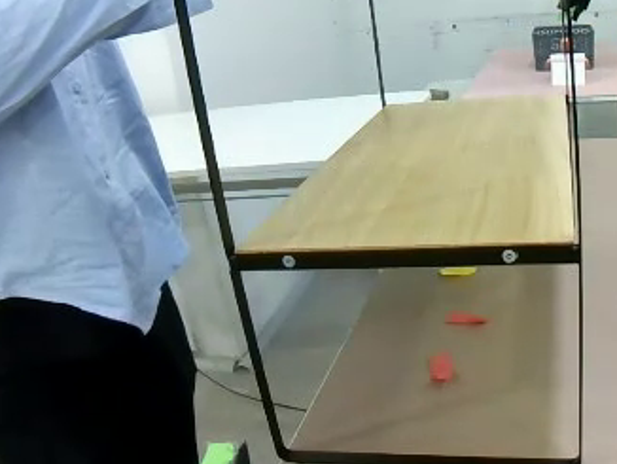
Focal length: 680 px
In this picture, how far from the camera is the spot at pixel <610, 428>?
0.42 m.
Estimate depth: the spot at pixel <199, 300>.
1.99 m.
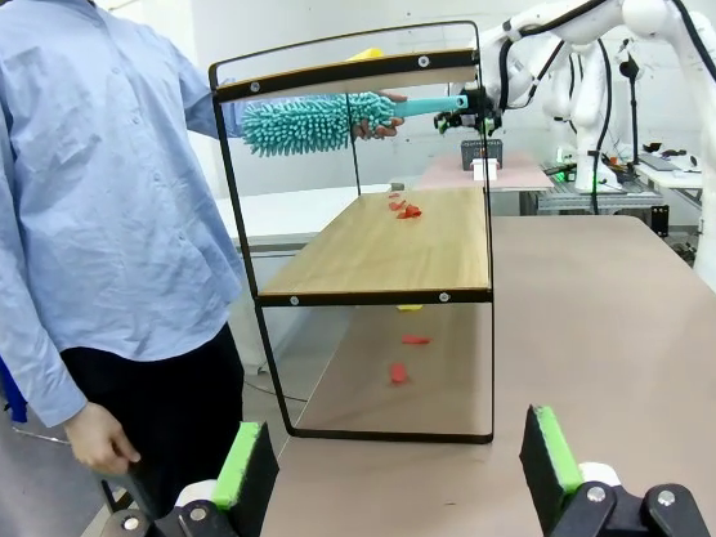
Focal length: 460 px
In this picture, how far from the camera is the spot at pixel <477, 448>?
0.40 m.
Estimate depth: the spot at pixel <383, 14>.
3.05 m.
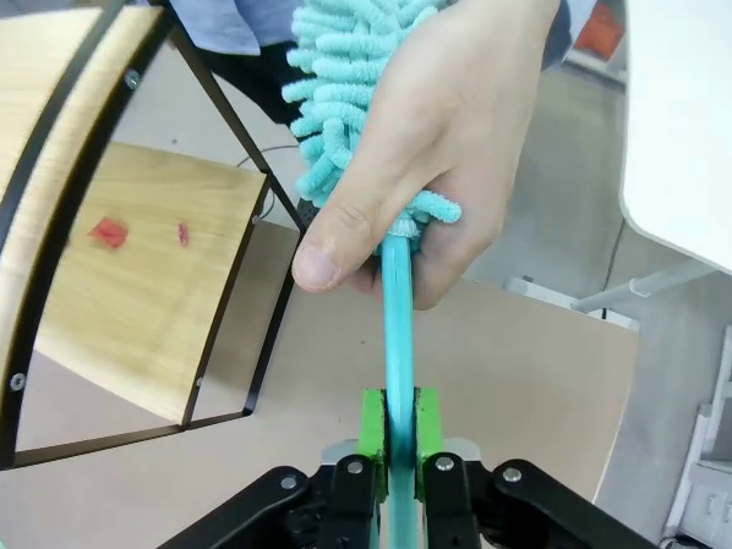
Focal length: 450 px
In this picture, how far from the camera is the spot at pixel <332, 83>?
0.17 m.
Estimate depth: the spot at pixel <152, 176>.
0.35 m.
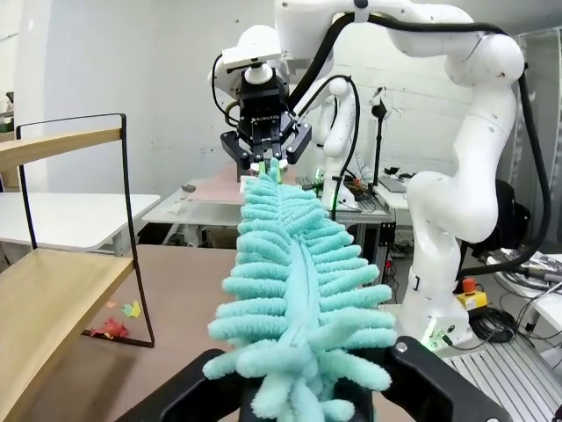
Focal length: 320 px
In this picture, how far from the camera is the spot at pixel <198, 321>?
0.53 m.
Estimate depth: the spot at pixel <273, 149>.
0.39 m.
